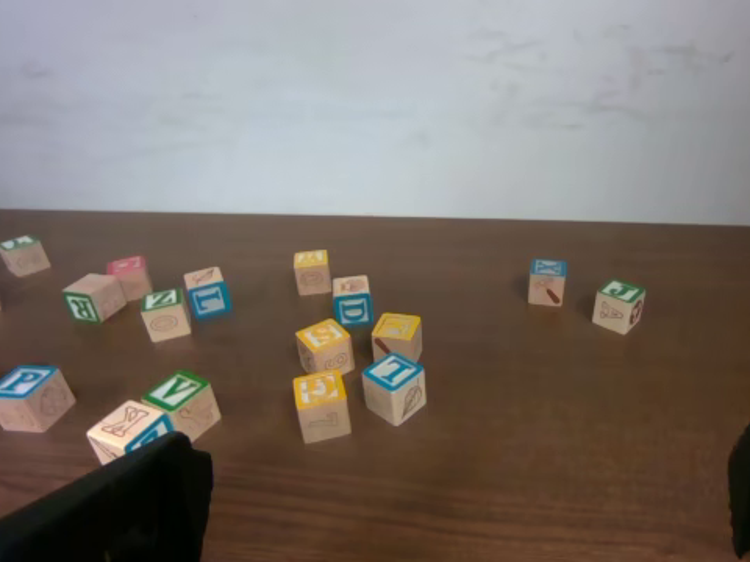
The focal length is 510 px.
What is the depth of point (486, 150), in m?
0.580
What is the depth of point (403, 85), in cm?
55.3
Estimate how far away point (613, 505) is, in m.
0.276
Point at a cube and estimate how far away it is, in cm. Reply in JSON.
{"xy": [30, 398], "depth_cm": 31.8}
